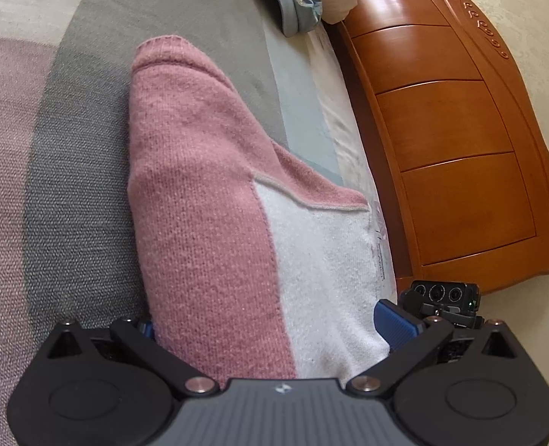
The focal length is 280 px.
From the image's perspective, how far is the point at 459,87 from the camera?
2.079 ft

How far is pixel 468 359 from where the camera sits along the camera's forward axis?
5.7 centimetres

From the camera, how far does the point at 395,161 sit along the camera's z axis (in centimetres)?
68.1

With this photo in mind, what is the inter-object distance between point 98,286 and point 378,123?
755 millimetres

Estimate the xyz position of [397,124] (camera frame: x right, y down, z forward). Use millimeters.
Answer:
(333, -273, 691)

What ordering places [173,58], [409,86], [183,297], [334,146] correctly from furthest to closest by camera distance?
[409,86] > [334,146] > [173,58] > [183,297]

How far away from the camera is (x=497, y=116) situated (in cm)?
59.5

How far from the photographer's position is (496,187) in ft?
1.896

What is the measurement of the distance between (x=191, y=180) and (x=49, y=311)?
0.261 ft

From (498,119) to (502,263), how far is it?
0.419 m

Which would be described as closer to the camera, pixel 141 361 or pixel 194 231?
pixel 141 361

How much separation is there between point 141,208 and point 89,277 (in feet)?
0.130

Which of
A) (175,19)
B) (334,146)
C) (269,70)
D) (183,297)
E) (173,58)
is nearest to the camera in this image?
(183,297)

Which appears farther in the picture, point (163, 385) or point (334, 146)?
point (334, 146)

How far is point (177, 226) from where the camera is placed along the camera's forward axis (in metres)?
0.100

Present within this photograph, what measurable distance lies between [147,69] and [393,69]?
819 millimetres

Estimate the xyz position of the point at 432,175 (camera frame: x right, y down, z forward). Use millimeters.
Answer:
(406, -127, 643)

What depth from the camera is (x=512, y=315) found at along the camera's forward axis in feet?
1.993

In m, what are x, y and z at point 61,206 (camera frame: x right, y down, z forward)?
(-0.091, -0.008, 0.096)

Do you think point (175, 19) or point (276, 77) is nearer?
point (175, 19)

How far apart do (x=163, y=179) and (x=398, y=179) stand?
2.235 ft

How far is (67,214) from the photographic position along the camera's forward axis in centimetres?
9.8

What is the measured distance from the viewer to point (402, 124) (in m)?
0.686
